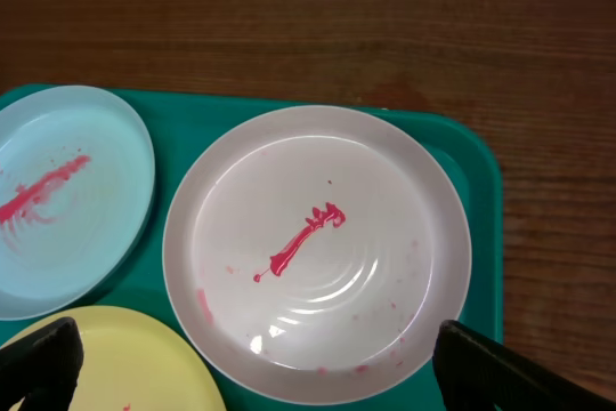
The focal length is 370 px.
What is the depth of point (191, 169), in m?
0.25
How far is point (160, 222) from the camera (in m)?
0.27
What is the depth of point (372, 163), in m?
0.25
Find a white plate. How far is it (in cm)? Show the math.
Location: (318, 332)
Edges: (163, 255), (470, 255)
Size in pixels = 470 - 163 = 307 px
Real size ~ 18.6 cm
Distance = focal length * real size / size in pixels = 370 * 18.6 / 307 = 22.4 cm
